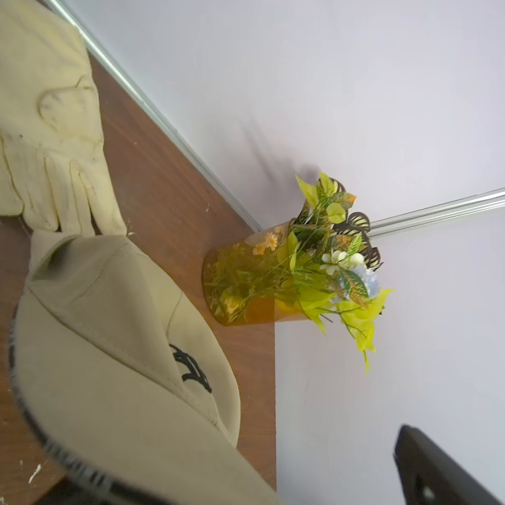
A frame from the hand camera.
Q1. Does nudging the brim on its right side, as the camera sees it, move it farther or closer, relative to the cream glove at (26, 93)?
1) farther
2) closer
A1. 2

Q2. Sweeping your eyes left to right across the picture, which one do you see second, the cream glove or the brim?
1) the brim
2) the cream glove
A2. 1

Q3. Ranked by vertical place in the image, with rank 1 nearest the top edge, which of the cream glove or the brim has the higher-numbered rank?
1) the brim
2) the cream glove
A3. 1

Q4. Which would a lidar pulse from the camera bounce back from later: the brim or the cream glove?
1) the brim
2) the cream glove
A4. 2

